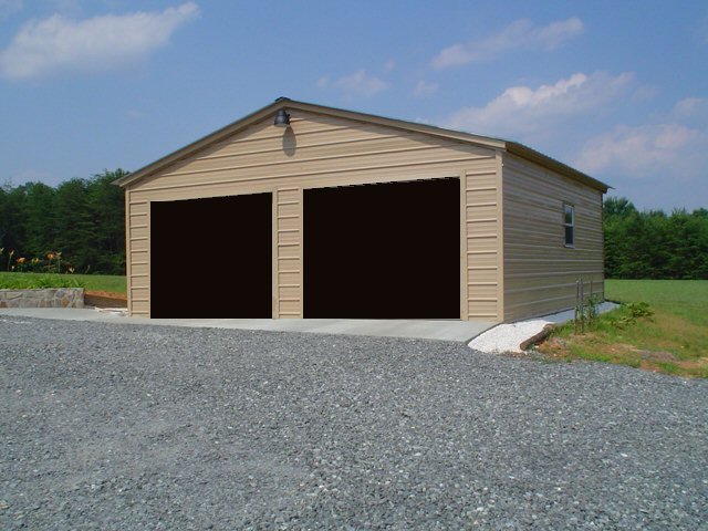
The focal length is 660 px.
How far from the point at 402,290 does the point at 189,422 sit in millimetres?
7443

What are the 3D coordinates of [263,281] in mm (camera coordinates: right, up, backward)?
(-1732, -308, -12742)

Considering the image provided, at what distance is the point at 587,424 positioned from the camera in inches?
213

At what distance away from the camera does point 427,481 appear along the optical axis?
4.03 metres

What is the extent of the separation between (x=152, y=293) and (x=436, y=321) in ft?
20.4

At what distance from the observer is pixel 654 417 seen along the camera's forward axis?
18.8ft

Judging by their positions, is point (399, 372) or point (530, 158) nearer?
point (399, 372)

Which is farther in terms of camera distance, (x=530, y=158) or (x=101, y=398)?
(x=530, y=158)

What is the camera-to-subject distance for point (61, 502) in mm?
3752

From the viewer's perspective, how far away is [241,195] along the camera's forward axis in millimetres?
12742

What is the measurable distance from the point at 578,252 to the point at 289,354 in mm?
9275

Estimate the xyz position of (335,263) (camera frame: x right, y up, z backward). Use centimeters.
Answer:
(-34, 3, -1237)

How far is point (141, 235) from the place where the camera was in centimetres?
1378

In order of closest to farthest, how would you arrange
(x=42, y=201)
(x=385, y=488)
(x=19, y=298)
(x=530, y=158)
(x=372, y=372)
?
(x=385, y=488) → (x=372, y=372) → (x=530, y=158) → (x=19, y=298) → (x=42, y=201)

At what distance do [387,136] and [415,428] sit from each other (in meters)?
7.06

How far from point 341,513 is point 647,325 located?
10.2 m

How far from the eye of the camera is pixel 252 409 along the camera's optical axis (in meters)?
5.59

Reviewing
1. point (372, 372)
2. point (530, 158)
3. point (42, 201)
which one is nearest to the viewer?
point (372, 372)

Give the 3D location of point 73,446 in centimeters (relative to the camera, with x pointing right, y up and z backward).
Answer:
(-200, -129, -473)

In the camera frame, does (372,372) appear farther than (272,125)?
No

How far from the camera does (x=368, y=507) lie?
3.66m

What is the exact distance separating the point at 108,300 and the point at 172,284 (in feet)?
11.3

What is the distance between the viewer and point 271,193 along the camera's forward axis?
12422mm
